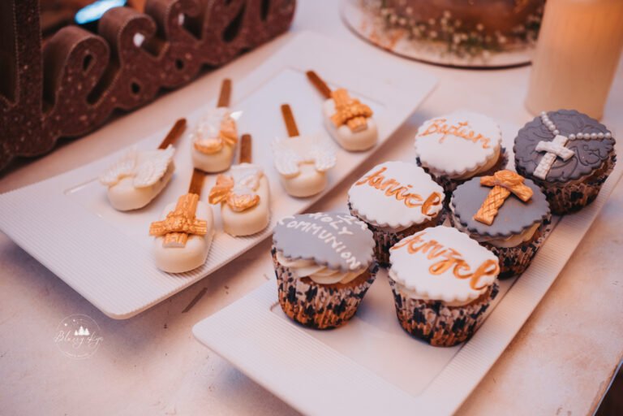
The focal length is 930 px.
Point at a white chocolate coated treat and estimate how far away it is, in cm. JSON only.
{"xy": [138, 178], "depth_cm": 69.5}
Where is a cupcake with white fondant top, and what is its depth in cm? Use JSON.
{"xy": [442, 284], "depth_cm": 57.2}
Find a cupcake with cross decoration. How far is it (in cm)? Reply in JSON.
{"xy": [503, 218], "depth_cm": 61.6}
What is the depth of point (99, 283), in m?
0.626
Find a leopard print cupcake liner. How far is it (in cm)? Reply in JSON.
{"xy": [440, 318], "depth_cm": 57.8}
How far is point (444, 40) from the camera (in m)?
0.926
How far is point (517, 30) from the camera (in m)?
0.900
